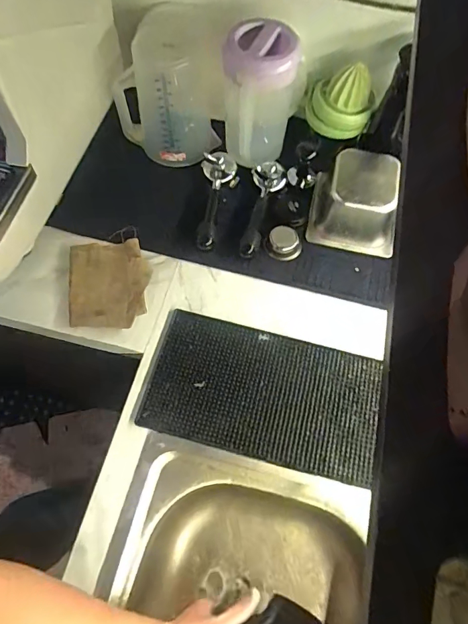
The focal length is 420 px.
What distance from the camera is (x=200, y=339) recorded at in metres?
0.685

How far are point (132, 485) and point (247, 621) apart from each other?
23.3 cm

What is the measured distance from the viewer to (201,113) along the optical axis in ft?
2.769

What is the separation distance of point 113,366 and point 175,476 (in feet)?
2.884

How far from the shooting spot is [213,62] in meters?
0.712

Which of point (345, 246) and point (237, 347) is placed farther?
point (345, 246)

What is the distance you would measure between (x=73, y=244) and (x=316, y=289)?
43.9cm

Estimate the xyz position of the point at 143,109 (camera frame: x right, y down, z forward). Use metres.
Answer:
(-0.170, -0.383, 0.791)

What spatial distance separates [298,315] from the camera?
70.6 cm

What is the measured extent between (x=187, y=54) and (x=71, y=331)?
19.18 inches

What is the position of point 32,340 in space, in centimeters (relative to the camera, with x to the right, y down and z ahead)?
(-67.7, 9.6, 140.6)

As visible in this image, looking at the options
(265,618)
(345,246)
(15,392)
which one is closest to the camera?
(265,618)

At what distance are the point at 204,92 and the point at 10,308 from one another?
522 mm

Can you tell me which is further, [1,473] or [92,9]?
[1,473]

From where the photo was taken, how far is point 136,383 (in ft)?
2.141

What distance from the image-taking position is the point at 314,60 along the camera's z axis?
2.563 feet

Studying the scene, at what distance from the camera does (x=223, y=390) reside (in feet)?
2.144

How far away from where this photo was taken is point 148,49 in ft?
2.084

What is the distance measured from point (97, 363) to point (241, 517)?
0.897 meters

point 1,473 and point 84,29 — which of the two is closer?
point 84,29

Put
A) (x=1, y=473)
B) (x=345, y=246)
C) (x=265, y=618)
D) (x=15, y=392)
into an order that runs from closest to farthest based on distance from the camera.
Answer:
(x=265, y=618) → (x=345, y=246) → (x=1, y=473) → (x=15, y=392)

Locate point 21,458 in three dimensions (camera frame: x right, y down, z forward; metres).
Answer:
(-0.654, 0.452, 1.292)

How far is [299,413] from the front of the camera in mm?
646
